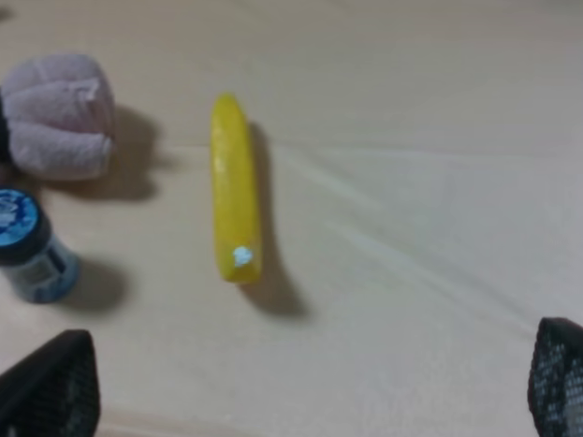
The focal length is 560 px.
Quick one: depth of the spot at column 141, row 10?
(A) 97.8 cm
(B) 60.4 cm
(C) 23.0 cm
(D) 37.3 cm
(B)
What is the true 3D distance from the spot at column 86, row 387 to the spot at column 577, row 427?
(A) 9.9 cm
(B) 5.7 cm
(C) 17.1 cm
(A)
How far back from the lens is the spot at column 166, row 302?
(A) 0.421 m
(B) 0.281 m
(A)
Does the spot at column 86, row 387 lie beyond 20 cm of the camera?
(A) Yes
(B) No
(B)
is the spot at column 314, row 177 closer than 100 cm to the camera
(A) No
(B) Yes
(B)
